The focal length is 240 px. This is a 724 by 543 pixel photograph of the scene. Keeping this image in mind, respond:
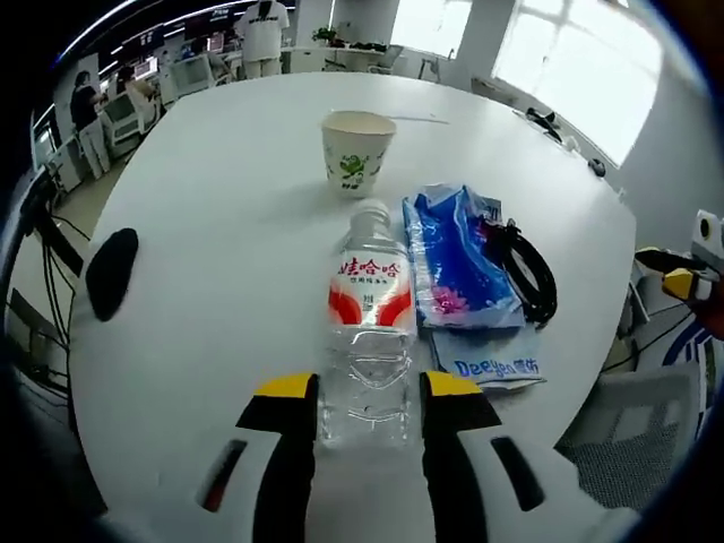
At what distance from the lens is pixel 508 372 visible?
0.474 ft

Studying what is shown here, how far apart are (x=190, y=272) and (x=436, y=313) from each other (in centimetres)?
20.7

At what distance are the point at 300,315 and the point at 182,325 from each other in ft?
0.33

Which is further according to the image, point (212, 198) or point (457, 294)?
point (212, 198)

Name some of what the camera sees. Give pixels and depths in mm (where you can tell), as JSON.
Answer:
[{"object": "clear water bottle", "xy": [369, 334]}, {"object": "dark mouse", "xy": [111, 272]}, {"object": "white table", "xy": [226, 238], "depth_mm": 194}, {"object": "coiled black cable", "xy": [523, 269]}, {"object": "blue packet", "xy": [458, 266], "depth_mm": 180}, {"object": "paper cup", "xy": [358, 149], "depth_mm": 195}]

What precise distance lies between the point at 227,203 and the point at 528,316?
329 millimetres

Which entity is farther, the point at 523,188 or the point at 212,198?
the point at 523,188

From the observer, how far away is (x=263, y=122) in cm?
34.4

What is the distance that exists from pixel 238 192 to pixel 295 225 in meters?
0.09

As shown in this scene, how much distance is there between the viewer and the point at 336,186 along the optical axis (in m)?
0.24

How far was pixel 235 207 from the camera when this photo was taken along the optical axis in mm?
218

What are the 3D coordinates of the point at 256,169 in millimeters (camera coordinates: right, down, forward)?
(-144, -127, 259)

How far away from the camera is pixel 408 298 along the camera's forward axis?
125 mm

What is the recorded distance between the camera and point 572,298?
0.751ft

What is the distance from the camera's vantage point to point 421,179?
0.29 m

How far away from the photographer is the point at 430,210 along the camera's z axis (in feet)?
0.72

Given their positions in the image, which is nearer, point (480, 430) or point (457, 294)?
point (480, 430)

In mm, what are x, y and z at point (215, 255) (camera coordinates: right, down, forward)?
(-139, -13, 182)
